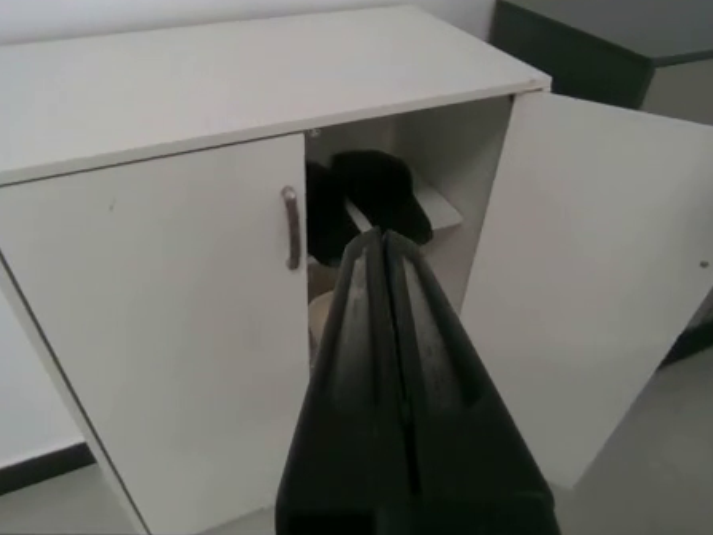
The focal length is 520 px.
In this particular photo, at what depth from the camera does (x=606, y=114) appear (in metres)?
0.492

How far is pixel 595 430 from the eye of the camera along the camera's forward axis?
0.796 metres

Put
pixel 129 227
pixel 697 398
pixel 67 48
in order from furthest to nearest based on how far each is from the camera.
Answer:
pixel 697 398 > pixel 67 48 > pixel 129 227

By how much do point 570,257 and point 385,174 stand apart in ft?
0.857

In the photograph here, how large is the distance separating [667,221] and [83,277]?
55.4 centimetres

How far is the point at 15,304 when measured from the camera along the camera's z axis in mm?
382

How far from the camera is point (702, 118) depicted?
2.181 ft

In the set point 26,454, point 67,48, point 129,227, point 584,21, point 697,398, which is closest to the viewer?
point 129,227

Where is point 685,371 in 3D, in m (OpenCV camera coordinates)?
(0.847, 0.267, 1.366)

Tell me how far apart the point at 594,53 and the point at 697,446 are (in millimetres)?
1031

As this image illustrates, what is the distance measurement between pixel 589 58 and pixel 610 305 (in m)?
0.299

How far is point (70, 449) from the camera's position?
3.029 ft

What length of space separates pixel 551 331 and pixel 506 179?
0.232 m

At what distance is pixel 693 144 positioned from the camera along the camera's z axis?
484 mm

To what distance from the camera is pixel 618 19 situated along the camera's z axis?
67.5 cm

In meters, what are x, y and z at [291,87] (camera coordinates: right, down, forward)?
(-0.058, -0.160, 0.461)

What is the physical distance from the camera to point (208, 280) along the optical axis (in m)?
0.464

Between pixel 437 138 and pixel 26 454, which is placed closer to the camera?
pixel 437 138

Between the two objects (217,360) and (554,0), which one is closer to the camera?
(217,360)

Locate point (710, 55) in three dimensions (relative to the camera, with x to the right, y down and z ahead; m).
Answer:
(0.398, -0.239, 0.598)

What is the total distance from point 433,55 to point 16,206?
1.334 feet

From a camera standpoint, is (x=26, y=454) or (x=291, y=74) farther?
(x=26, y=454)

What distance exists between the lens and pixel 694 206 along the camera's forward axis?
0.526m
